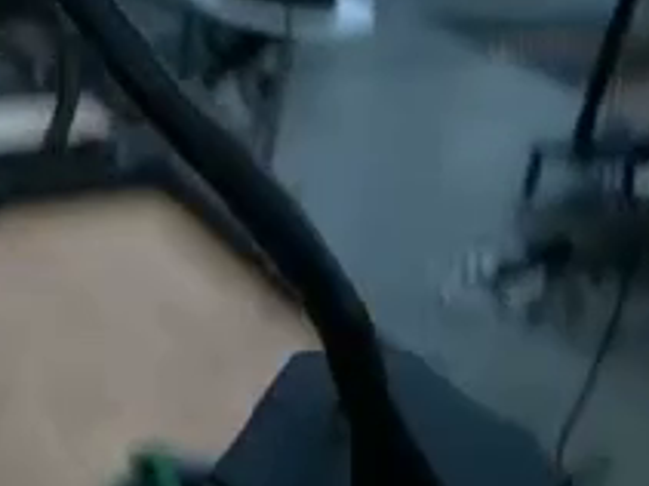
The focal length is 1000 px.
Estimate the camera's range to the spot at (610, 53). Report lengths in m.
3.34 m.
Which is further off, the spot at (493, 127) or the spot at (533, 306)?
The spot at (493, 127).
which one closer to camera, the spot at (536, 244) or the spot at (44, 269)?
The spot at (44, 269).
